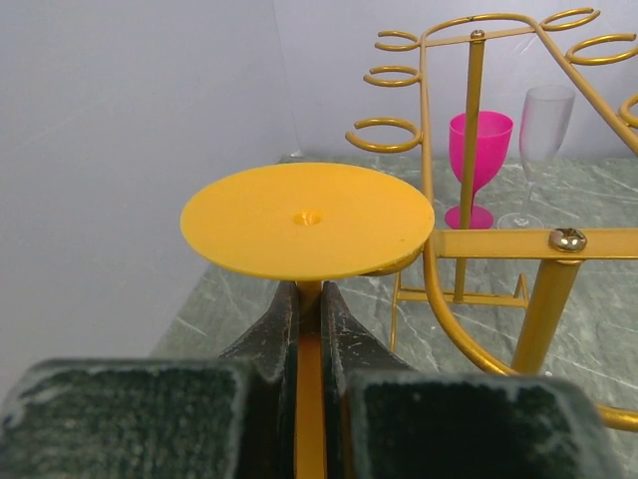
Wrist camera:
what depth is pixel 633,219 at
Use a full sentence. Seen from the camera, pixel 633,219 lies at a depth of 58.4 centimetres.
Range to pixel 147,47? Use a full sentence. Pixel 147,47 sits 46.2 centimetres from the camera.
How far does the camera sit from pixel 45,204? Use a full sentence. The distance from the camera to pixel 45,204 is 36.1 centimetres.
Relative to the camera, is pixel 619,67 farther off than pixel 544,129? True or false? True.
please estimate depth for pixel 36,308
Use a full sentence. The distance between the camera and pixel 36,308 comes out to 36.2 centimetres.
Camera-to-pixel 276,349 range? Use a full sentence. The photo places pixel 276,349 at a depth of 8.0 centimetres.
